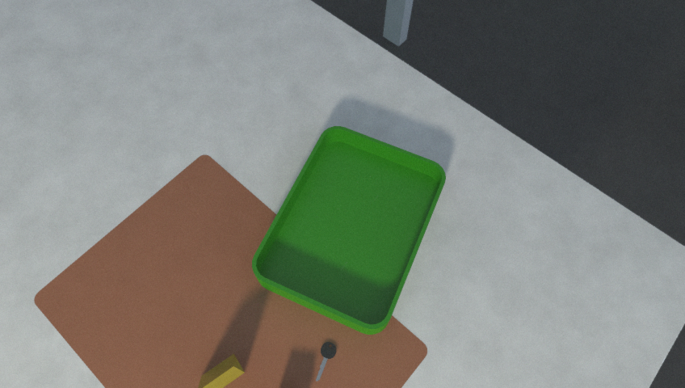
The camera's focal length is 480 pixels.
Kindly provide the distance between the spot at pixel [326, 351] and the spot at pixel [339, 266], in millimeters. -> 130 mm
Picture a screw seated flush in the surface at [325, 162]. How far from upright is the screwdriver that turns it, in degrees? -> 0°
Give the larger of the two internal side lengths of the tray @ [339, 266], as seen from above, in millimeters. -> 284 mm
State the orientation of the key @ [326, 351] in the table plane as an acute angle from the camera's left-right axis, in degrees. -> 77°
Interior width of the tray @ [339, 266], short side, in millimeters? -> 210 mm
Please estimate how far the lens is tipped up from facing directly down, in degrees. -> 26°
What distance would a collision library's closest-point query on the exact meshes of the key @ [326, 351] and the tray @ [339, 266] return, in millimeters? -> 32 mm
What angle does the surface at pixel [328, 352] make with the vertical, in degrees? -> 90°
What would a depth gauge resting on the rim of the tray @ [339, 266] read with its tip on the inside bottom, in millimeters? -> 40 mm
